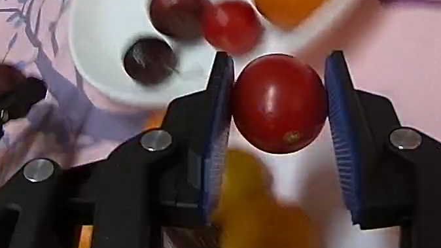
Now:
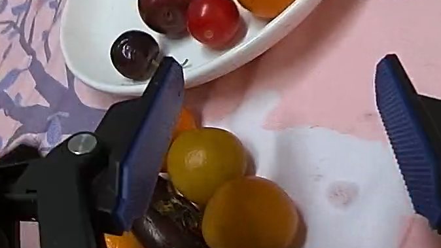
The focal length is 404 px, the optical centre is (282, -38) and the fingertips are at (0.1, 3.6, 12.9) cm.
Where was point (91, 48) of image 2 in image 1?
[100, 47]
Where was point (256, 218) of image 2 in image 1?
[276, 237]
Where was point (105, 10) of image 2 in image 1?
[113, 6]
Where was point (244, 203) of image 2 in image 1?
[264, 221]
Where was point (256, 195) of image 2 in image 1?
[277, 214]
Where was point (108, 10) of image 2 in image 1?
[117, 6]
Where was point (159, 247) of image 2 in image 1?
out of view
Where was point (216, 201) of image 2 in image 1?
[234, 219]
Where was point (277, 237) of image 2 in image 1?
out of view
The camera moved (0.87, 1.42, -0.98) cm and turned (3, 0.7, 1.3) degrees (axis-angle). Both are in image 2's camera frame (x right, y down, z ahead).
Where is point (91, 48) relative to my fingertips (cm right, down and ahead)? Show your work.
Same point in image 1: (100, 47)
Lens distortion: noticeable, but triangulation still works here
With the camera's turn undone = (100, 47) rotated by (-3, -0.7, -1.3) degrees = (94, 74)
Shift in y = 74 − 48 = 26 px
Pixels from centre = 74 − (-38) = 112 px
Depth = (focal length × move down − pixels from centre × move ahead) / shift = (404 × 1.42 − 112 × (-0.98)) / 26 = (573.68 − (-109.76)) / 26 = 683.44 / 26 = 26.3 cm
Right of the camera ≈ -13.7 cm
Down from the camera ≈ 6.2 cm
From the fingertips = (right, down, depth) − fingertips = (-13.7, 6.2, 26.3) − (0.1, 3.6, 12.9) = (-13.8, 2.6, 13.4) cm
Between the fingers? no
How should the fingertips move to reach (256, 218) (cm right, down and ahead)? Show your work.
Same point in image 1: (276, 237)
Lens distortion: too large to triangulate
Depth ≈ 12.5 cm
Right of the camera ≈ -0.9 cm
Down from the camera ≈ 9.3 cm
From the fingertips = (right, down, depth) − fingertips = (-0.9, 9.3, 12.5) − (0.1, 3.6, 12.9) = (-1.0, 5.7, -0.4) cm
Between the fingers? no
